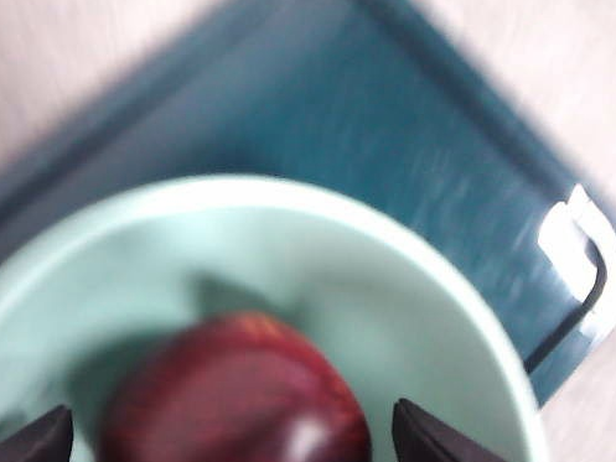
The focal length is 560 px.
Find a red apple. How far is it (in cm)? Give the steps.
Location: (234, 448)
Edges: (97, 445), (369, 445)
Span in pixels = 369 - 97 = 272 px
Actual span ≈ 5.7 cm
Distance from the camera = focal length · actual span / span in pixels = 560 · 5.7 / 272 = 11.7 cm
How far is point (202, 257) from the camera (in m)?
0.14
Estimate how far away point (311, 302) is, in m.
0.15
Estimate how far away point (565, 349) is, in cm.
18.4
